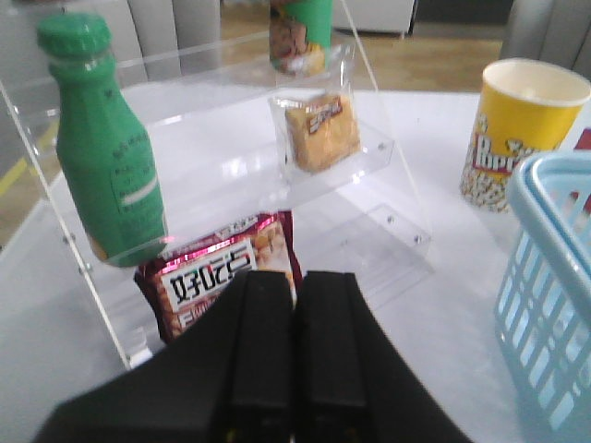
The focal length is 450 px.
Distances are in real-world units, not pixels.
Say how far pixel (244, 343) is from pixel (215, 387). Approx. 1.4 centimetres
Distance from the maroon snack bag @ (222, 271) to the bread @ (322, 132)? Approx. 18.4 centimetres
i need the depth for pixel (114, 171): Approx. 32.7 centimetres
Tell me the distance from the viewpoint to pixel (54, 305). Approx. 48.4 centimetres
